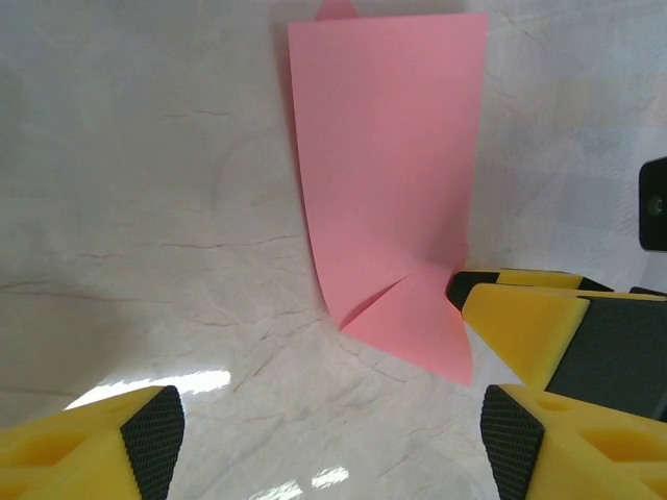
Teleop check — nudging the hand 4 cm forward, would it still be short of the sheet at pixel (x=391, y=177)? Yes.
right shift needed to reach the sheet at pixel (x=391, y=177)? Yes.
